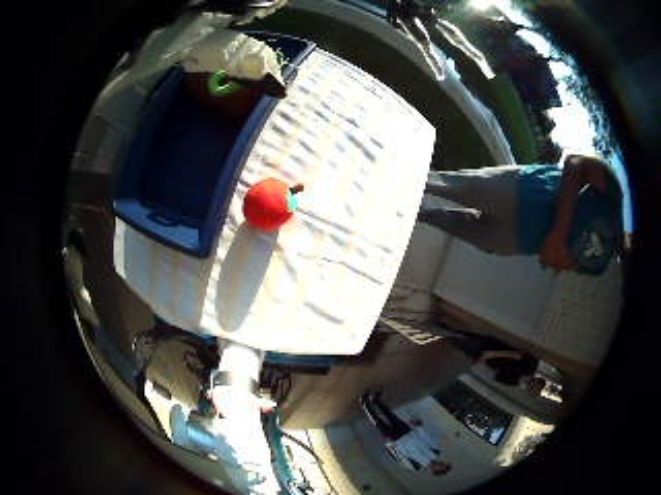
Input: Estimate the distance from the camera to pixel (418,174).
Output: Roughly 38.1 cm.
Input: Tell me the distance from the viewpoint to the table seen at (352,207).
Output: Roughly 31.8 cm.
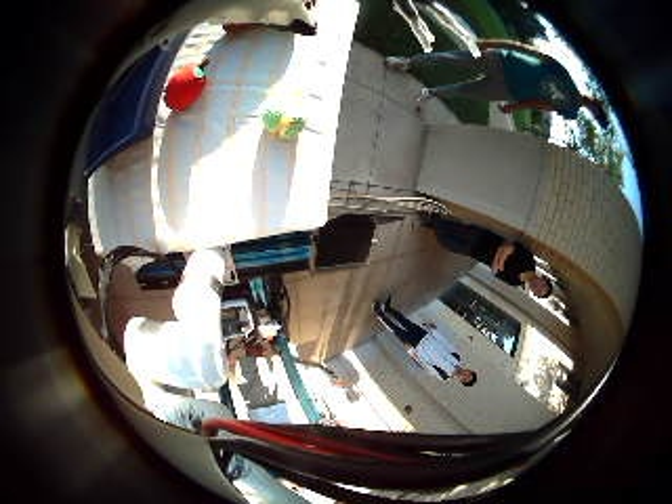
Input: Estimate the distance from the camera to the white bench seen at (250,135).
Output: Roughly 23.5 cm.
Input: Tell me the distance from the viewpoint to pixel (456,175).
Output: Roughly 122.5 cm.
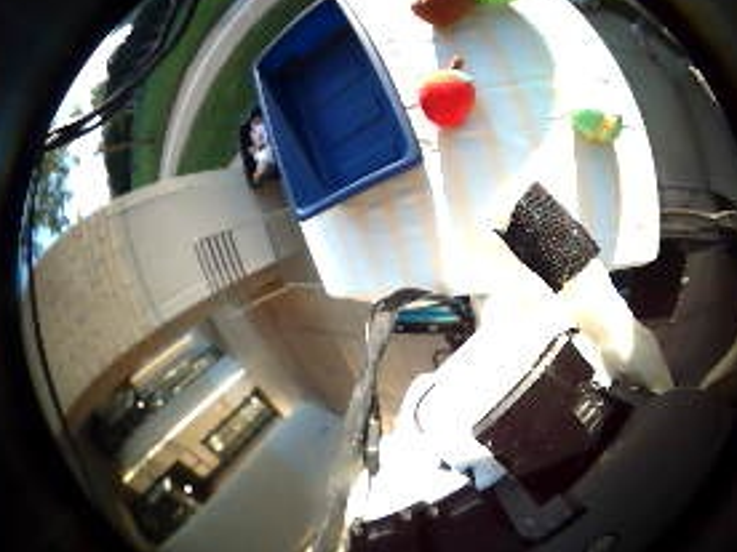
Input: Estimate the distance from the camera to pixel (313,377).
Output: Roughly 293.7 cm.
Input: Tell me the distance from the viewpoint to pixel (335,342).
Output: Roughly 215.6 cm.
